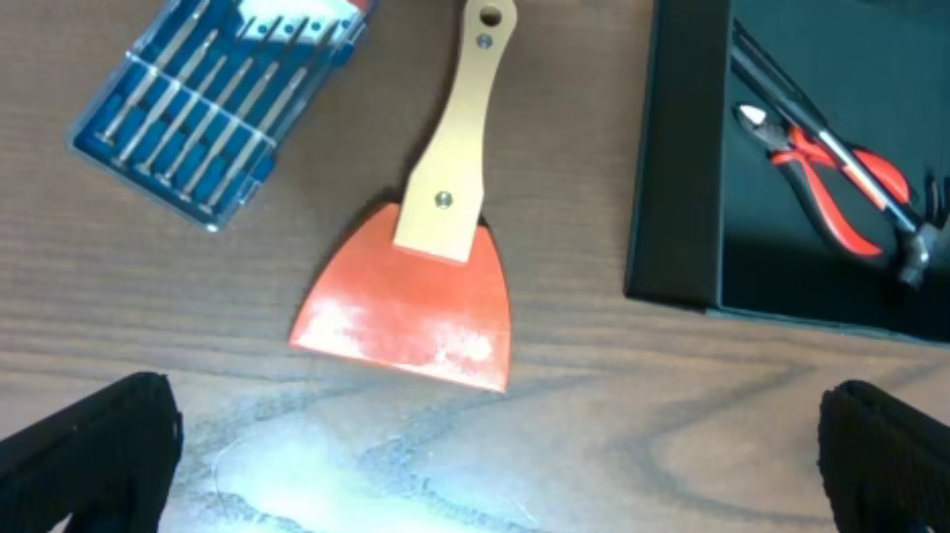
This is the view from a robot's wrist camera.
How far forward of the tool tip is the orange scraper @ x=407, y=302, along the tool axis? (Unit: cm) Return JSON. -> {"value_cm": 16.4}
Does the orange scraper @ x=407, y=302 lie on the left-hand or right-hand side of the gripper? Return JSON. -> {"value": "left"}
